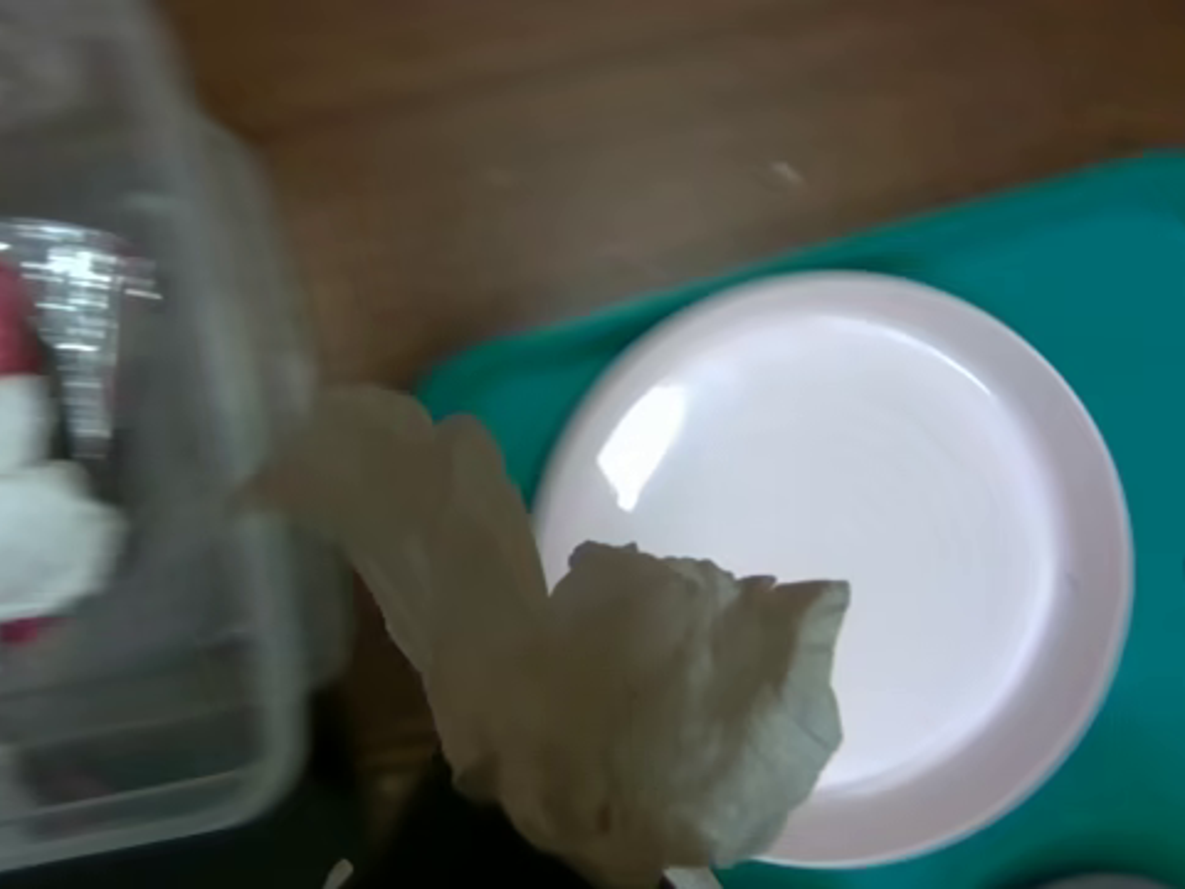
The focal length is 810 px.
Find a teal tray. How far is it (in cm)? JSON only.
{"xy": [1129, 260], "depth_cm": 26.3}
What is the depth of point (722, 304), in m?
0.24
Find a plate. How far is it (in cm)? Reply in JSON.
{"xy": [833, 433], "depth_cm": 26.2}
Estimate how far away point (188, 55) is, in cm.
26.0
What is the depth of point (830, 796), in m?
0.27
